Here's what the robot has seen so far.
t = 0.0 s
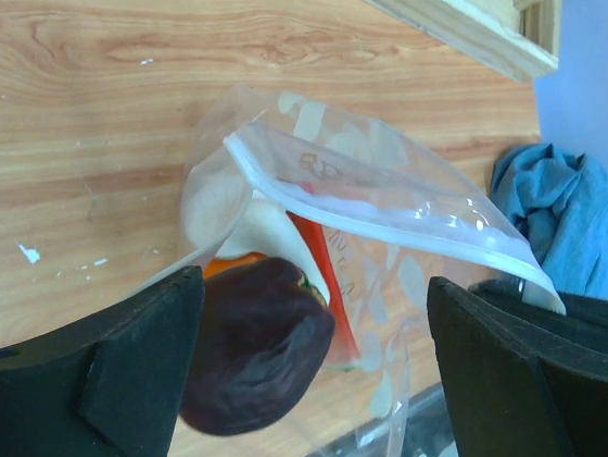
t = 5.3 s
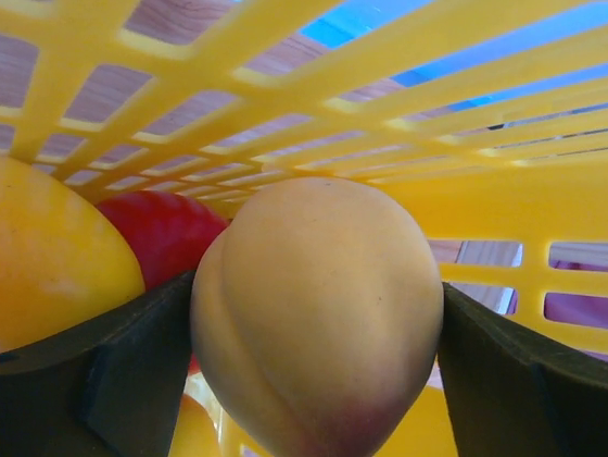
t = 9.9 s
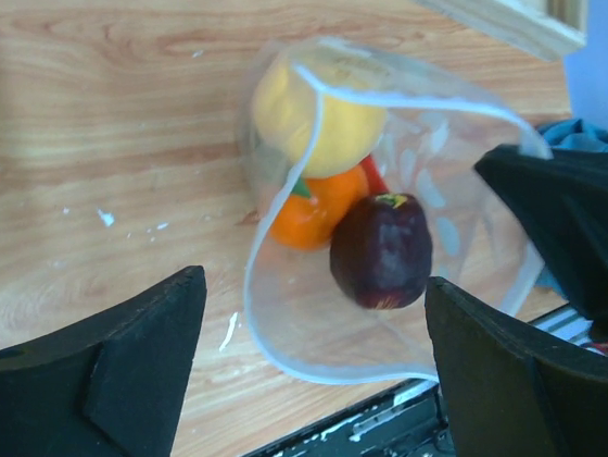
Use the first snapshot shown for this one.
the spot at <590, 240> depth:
49.2 cm
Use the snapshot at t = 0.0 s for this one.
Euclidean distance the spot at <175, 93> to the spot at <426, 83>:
28.5 cm
